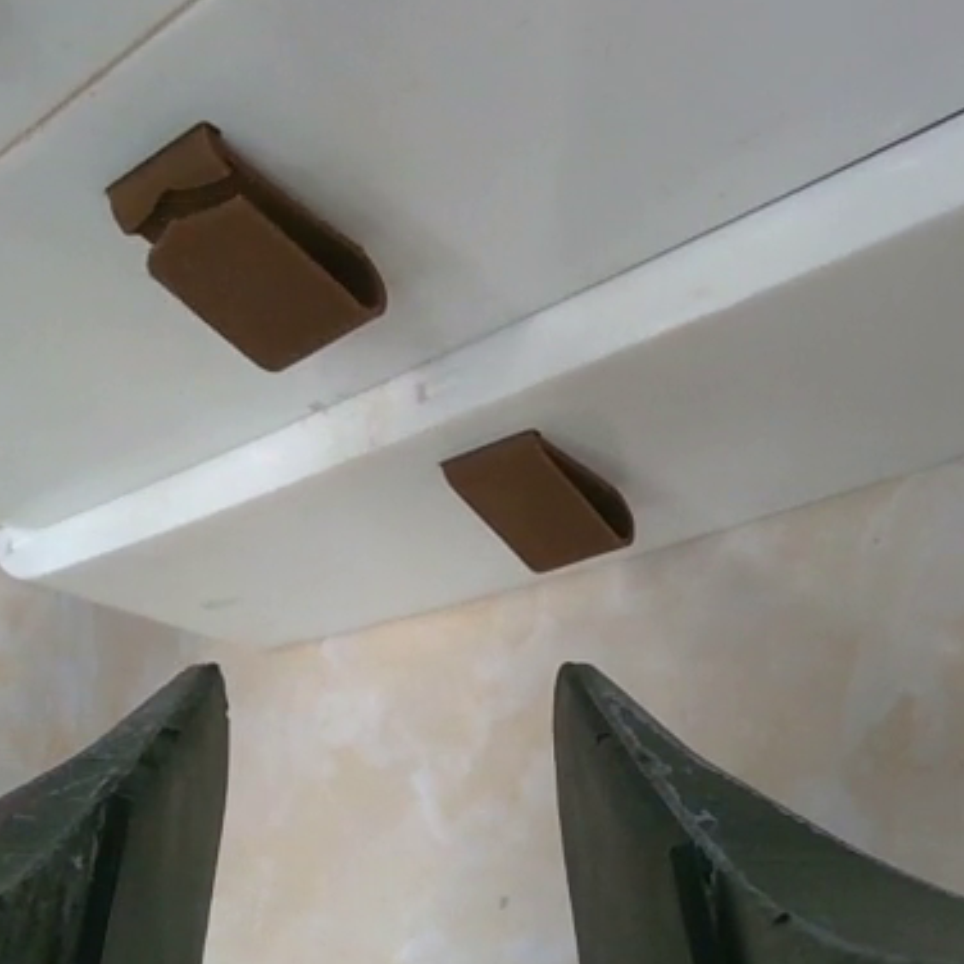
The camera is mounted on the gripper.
[request] With the gripper opened to 0.04m, will the bottom handle fit between the fingers?
[reply] Yes
[request] Which would the camera see as farther away: the bottom handle or the bottom drawer?
[reply] bottom handle
[request] Tell me how far it is between the bottom drawer @ (924, 247) and the bottom handle @ (539, 498). (in m) Number only.
[reply] 0.076
